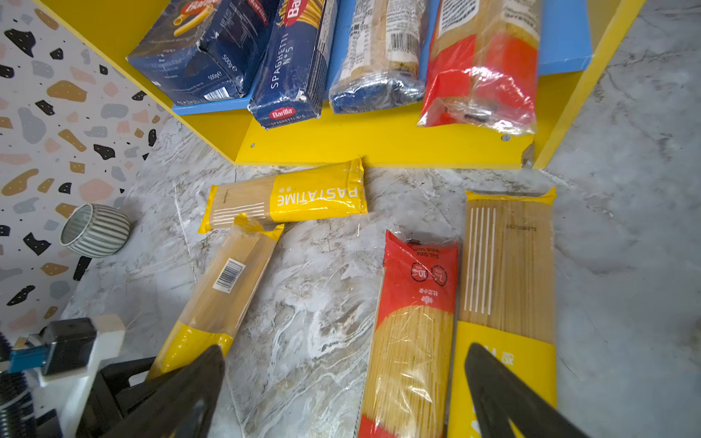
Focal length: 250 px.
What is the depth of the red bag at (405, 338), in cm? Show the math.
Real size ≈ 7.9 cm
Endpoints: (373, 334), (452, 344)
Apparent size = √((452 − 373)² + (344 − 334)²) = 80 px
Distance = focal length × real size ÷ apparent size = 250 × 7.9 ÷ 80 = 24.7 cm
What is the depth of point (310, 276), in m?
0.349
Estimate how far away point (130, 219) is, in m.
0.559
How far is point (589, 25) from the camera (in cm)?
18.6
